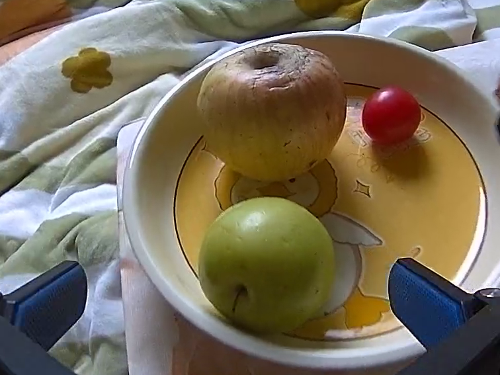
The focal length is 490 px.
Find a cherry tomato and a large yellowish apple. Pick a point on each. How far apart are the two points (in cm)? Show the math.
Cherry tomato: at (389, 113), depth: about 24.4 cm
Large yellowish apple: at (271, 104), depth: about 20.8 cm
Gap across the image: about 6.3 cm
Depth gap = 24.4 - 20.8 = 3.6 cm
Straight-line distance = sqrt(gap across the image^2 + depth gap^2) = sqrt(6.3^2 + 3.6^2) = 7.3 cm
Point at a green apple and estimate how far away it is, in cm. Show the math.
Position in the image: (268, 262)
Opposite edges: (198, 265), (334, 265)
Apparent size = 334 - 198 = 136 px
Actual size: about 5.2 cm
Depth = focal length * actual size / apparent size = 490 * 5.2 / 136 = 18.7 cm
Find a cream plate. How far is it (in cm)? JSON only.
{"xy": [448, 200], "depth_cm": 22.9}
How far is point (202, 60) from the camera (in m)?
0.632
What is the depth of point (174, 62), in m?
0.622
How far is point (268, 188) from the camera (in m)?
0.248
